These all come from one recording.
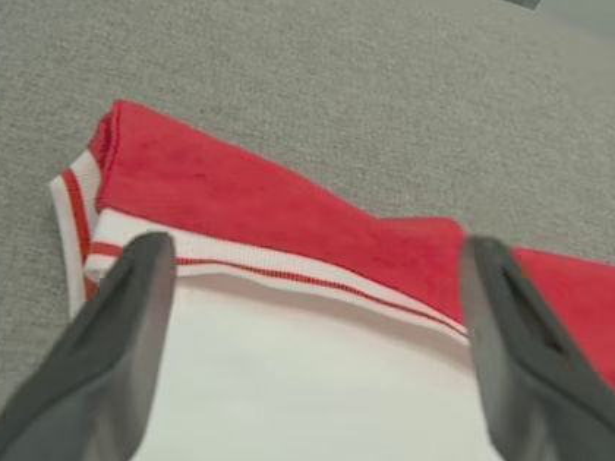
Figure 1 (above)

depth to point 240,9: 0.32 metres
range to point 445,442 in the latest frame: 0.19 metres
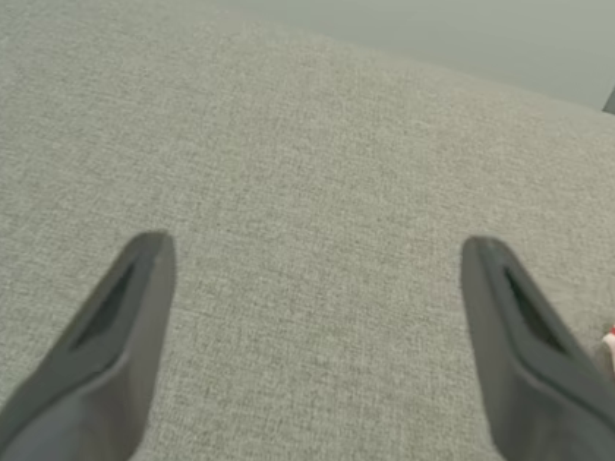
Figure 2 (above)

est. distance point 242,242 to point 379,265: 0.05 metres
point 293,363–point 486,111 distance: 0.24 metres
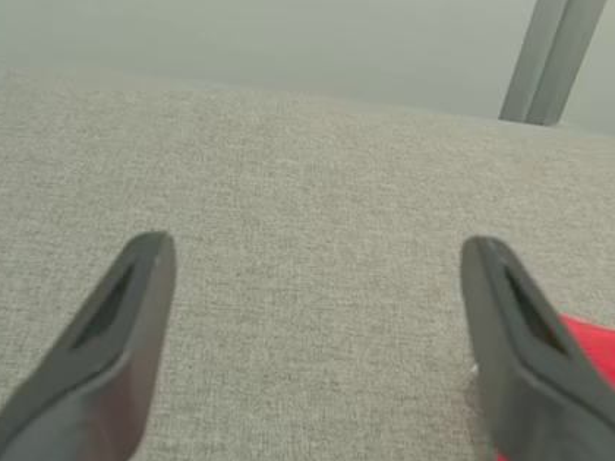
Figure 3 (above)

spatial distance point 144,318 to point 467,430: 0.18 metres
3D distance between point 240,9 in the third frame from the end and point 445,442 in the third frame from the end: 0.21 metres
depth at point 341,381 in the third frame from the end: 0.19 metres
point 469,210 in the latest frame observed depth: 0.36 metres
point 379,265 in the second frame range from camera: 0.28 metres
